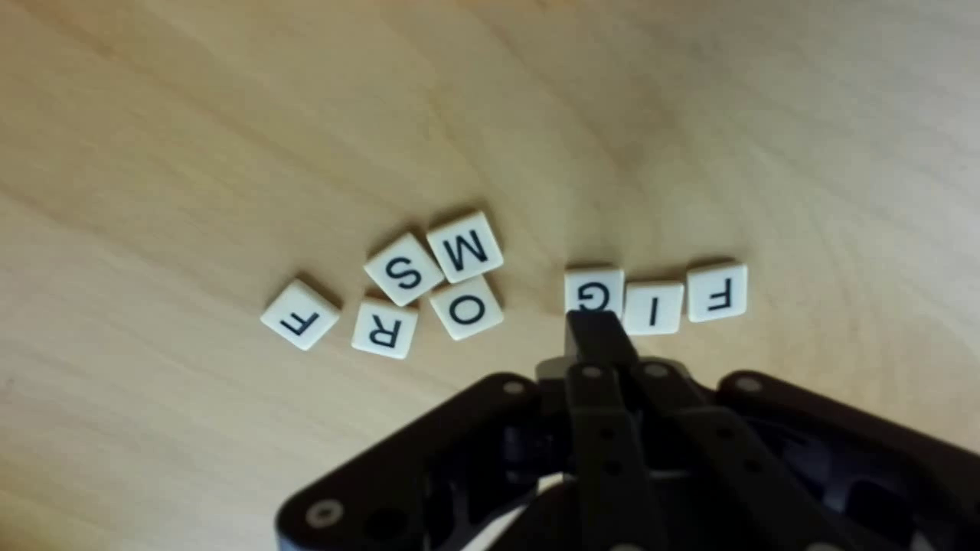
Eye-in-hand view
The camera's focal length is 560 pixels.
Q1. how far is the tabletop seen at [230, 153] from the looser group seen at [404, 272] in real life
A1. ~5.9 centimeters.

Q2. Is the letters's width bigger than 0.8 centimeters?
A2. Yes.

